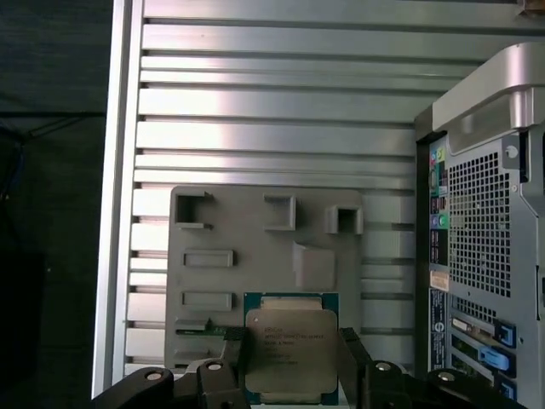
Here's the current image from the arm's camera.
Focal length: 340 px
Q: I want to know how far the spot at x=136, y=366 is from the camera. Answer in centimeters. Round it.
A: Roughly 38 centimeters.
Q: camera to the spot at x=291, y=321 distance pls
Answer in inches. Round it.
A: I'd say 6 inches.
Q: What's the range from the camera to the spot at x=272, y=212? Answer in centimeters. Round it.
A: 38 centimeters.
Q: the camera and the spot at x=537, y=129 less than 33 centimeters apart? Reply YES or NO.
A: YES.
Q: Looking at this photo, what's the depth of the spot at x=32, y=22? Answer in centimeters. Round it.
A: 129 centimeters.
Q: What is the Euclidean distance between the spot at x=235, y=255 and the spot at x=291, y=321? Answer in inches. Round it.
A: roughly 9 inches
